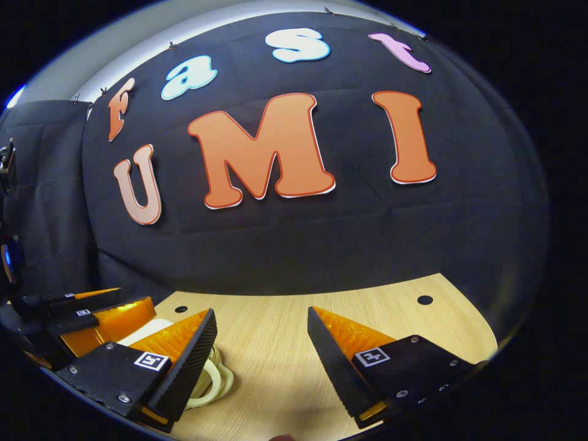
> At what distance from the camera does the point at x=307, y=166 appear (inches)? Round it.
~19in.
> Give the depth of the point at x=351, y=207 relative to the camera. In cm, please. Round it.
~50cm.
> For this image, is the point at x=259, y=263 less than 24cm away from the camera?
No.
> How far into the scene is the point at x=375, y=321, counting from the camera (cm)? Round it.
~44cm.
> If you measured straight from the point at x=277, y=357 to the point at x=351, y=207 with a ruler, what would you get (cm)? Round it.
~45cm.
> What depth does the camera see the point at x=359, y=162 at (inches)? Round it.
~18in.
